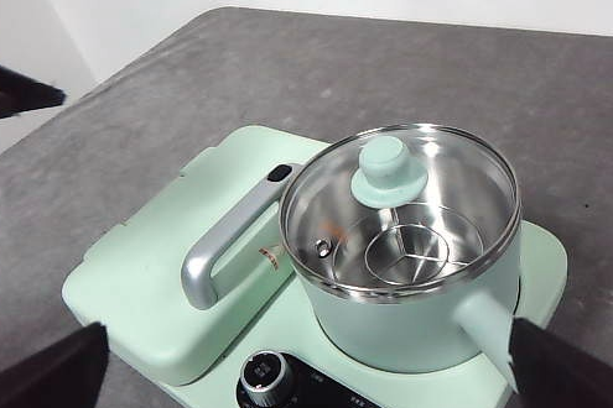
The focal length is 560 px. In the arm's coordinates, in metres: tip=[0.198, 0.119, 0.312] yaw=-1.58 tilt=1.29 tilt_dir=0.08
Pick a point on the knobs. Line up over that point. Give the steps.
Knobs: pixel (266, 377)
Going straight down, the gripper lands: below the picture
Error right in the picture ≈ -0.087 m
Error up in the picture ≈ 0.142 m
Picture right, in the arm's axes = (cos(yaw), sin(yaw)) = (cos(-1.58), sin(-1.58)) = (-0.009, -1.000)
Picture up, in the arm's axes = (-sin(yaw), cos(yaw)) = (1.000, -0.009)
Move = error right * picture right + error up * picture up = -0.087 * (-0.009, -1.000) + 0.142 * (1.000, -0.009) = (0.143, 0.086) m
Goal = tip + move = (0.198, 0.119) + (0.143, 0.086) = (0.341, 0.205) m
Distance to move = sqrt(0.143^2 + 0.086^2) = 0.167 m
Lined up before moving (within 0.02 m)? 0.167 >= 0.02, so no
